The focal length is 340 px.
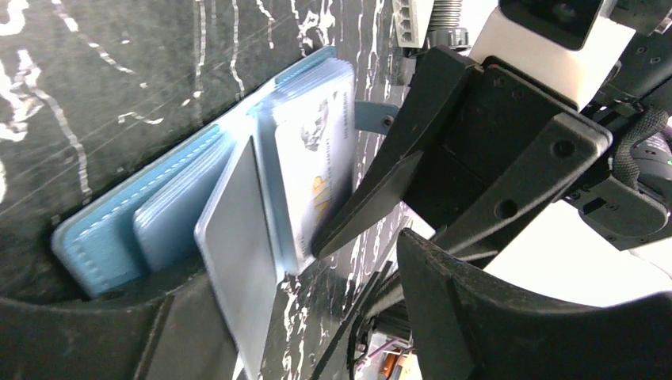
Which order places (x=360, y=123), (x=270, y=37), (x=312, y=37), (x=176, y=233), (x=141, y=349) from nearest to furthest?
(x=141, y=349), (x=176, y=233), (x=270, y=37), (x=312, y=37), (x=360, y=123)

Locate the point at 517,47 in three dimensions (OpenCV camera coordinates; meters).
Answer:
(0.087, -0.068, 0.158)

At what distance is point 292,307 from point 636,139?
236 millimetres

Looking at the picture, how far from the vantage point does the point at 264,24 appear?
0.14 m

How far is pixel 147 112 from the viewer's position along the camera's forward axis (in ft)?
0.31

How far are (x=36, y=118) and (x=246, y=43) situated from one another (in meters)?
0.08

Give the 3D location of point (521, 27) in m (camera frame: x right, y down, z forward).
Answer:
(0.087, -0.076, 0.154)

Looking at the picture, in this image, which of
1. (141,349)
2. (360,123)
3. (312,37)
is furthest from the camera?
(360,123)

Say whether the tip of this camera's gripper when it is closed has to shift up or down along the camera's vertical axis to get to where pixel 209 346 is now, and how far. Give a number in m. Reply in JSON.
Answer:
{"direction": "down", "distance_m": 0.025}

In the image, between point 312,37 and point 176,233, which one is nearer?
point 176,233

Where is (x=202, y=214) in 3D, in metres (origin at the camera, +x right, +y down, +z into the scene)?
(-0.036, 0.006, 0.098)

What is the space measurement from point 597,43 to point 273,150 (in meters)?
0.14

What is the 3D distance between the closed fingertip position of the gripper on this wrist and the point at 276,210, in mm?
24

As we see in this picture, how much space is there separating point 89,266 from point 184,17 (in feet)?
0.24

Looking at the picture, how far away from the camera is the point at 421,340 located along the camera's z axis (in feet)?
0.36

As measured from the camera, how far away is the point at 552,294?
27.00 inches

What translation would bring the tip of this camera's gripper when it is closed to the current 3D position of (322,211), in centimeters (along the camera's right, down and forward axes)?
(-0.2, -0.8, 2.8)

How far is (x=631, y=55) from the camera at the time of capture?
17.3cm

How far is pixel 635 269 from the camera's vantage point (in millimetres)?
617

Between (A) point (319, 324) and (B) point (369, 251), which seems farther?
(B) point (369, 251)

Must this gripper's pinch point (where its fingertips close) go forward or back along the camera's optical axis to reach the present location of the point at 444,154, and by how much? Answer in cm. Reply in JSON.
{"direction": "forward", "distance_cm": 4.1}

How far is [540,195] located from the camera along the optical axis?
143mm

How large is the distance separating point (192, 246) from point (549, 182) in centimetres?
13.9

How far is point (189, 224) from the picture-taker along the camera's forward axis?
0.10 metres

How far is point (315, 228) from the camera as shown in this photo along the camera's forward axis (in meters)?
0.18

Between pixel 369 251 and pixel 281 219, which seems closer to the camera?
pixel 281 219

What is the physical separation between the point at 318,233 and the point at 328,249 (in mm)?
10
